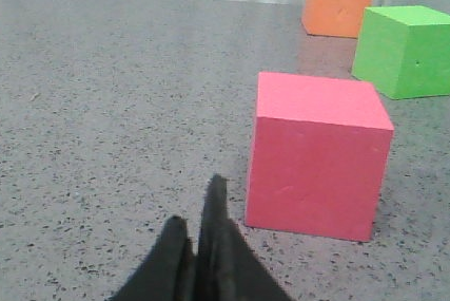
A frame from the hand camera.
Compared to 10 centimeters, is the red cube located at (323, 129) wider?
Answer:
no
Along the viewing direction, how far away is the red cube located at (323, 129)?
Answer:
approximately 0.229 meters
